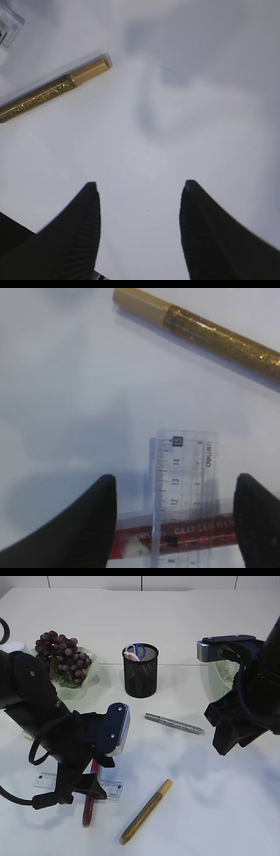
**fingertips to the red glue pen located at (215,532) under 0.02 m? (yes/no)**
no

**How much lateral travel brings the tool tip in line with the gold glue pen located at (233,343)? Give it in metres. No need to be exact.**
right 0.03

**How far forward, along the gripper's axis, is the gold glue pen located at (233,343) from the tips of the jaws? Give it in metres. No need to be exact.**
0.05

